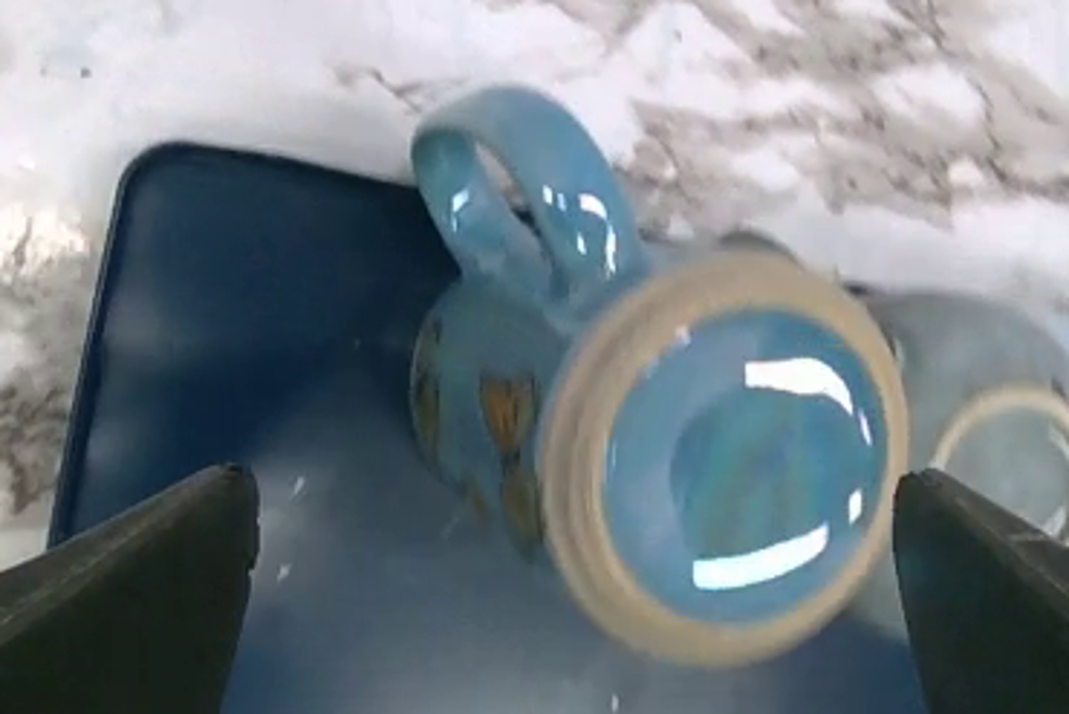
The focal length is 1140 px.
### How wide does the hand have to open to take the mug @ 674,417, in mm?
Looks like 72 millimetres.

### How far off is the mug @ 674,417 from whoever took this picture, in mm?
Somewhere near 216 millimetres.

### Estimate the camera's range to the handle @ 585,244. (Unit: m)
Its depth is about 0.223 metres.

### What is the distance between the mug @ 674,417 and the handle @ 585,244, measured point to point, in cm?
Estimated: 3.8 centimetres.

